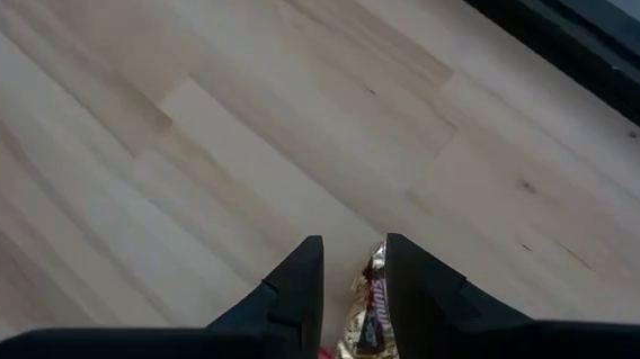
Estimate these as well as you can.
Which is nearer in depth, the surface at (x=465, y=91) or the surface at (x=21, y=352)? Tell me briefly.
The surface at (x=21, y=352), it seems.

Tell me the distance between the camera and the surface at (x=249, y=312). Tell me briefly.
Maybe 2.4 inches.

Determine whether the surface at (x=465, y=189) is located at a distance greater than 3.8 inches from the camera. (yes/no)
Yes

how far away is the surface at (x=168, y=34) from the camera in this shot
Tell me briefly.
It's 7.6 inches away.

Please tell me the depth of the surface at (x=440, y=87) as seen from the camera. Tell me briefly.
Somewhere near 7.6 inches.

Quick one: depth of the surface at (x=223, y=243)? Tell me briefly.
Approximately 6.7 inches.

